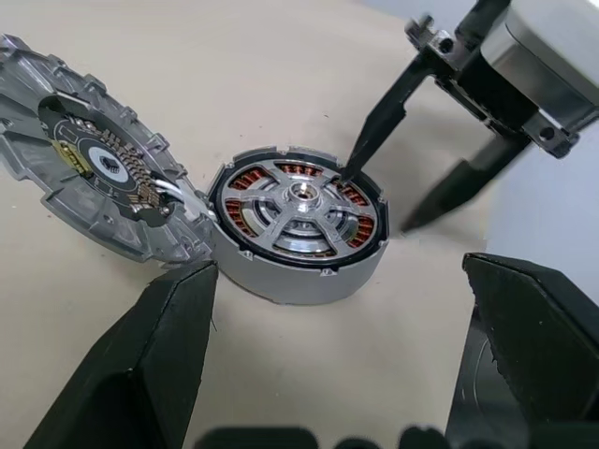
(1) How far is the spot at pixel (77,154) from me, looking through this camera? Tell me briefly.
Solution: Somewhere near 9.8 centimeters.
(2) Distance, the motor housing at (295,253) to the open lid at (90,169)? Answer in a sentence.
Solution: My estimate is 7.7 centimeters.
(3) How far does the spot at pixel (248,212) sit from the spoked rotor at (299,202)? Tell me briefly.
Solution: Roughly 2.4 centimeters in a straight line.
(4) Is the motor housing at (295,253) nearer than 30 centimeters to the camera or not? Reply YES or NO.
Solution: YES
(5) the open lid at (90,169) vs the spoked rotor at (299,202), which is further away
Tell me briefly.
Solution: Farther: the spoked rotor
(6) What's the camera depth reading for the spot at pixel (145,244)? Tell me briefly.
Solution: Approximately 9.3 centimeters.
